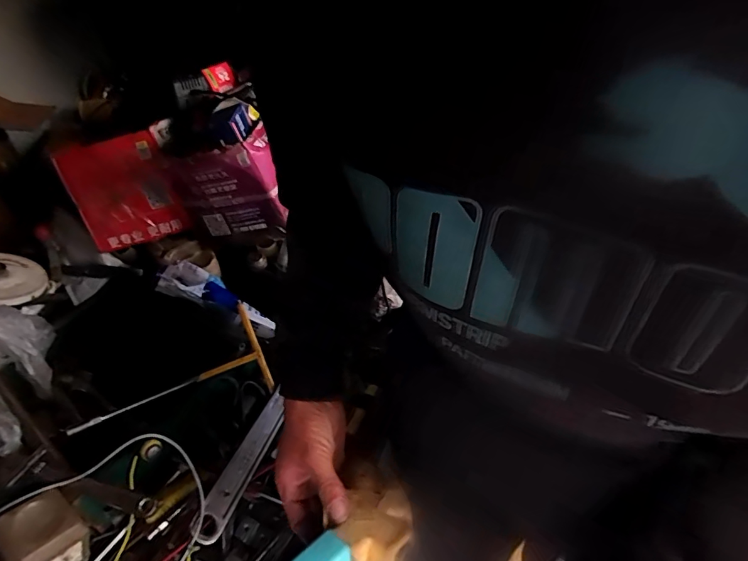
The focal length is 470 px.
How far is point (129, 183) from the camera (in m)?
0.828
